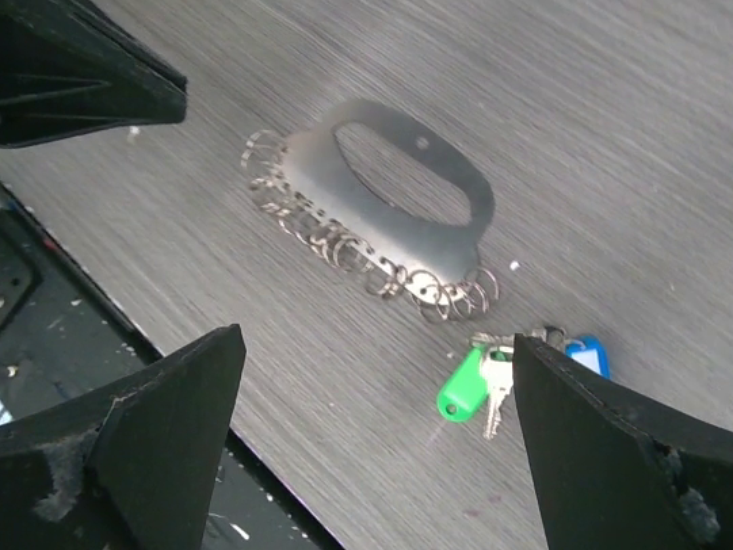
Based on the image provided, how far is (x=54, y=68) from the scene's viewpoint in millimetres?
200

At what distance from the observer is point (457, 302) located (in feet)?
0.983

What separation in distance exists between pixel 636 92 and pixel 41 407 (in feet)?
1.408

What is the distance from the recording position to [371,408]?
1.014 feet

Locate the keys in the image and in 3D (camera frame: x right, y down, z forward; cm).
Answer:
[488,375], at (6.7, 5.5, 28.7)

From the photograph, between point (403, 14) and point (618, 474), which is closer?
point (618, 474)

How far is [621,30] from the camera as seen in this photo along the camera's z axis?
28.6cm

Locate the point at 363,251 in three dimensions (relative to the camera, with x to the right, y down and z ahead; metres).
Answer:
(-0.002, -0.014, 0.318)

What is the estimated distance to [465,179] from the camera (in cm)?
30.4

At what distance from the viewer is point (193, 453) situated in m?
0.115

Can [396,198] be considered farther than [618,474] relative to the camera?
Yes

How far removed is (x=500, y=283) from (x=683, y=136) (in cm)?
12.3

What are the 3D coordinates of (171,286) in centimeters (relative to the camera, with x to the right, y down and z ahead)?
(-12.9, 0.8, 35.5)

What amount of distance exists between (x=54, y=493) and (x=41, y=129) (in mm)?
198

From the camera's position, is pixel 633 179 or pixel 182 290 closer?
pixel 633 179

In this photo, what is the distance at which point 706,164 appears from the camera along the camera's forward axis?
0.268 metres

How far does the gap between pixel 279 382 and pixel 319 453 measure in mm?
49

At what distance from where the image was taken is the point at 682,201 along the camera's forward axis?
0.270 meters
